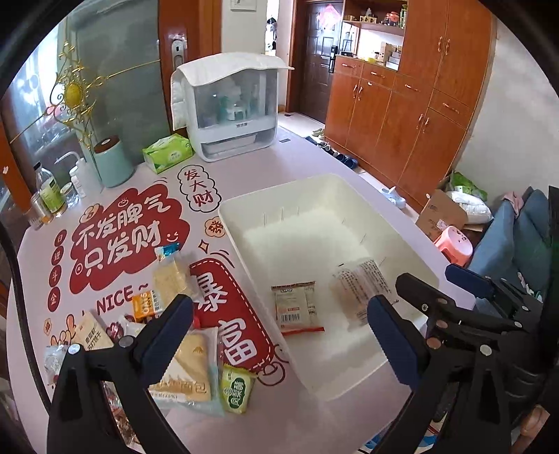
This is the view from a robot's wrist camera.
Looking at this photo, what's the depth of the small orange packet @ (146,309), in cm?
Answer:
26.5 cm.
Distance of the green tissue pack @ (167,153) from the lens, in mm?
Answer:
499 mm.
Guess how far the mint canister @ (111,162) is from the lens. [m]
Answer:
0.427 m.
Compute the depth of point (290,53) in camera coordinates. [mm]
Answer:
2123 mm.
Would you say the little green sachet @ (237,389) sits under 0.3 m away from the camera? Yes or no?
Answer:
Yes.
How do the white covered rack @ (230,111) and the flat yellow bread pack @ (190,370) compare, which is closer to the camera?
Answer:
The flat yellow bread pack.
